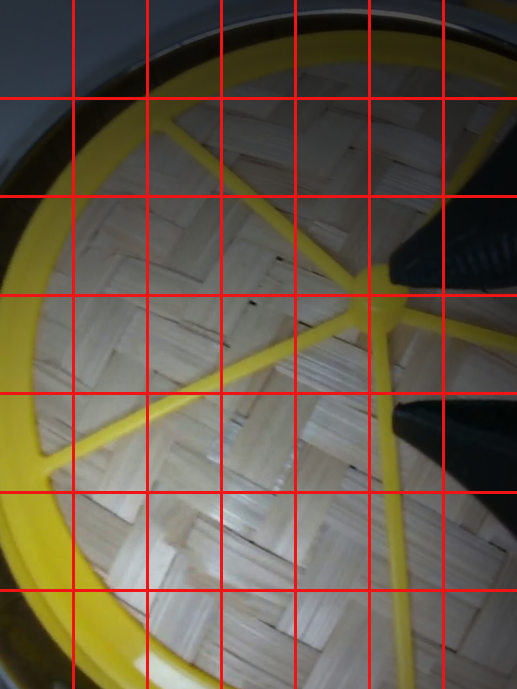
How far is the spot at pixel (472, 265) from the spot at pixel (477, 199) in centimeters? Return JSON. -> {"answer_cm": 1.6}
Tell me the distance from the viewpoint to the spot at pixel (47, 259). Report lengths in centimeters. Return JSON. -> {"answer_cm": 23.0}
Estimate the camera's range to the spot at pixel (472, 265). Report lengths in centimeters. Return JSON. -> {"answer_cm": 9.9}
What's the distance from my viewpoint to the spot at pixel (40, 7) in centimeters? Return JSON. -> {"answer_cm": 25.9}
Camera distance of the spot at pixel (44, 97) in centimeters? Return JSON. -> {"answer_cm": 28.5}
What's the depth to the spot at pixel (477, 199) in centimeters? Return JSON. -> {"answer_cm": 8.5}
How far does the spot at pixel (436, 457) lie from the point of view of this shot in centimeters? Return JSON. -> {"answer_cm": 9.5}
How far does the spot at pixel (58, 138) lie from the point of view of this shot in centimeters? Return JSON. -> {"answer_cm": 26.2}
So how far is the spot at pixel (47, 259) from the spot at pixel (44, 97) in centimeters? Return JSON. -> {"answer_cm": 9.5}
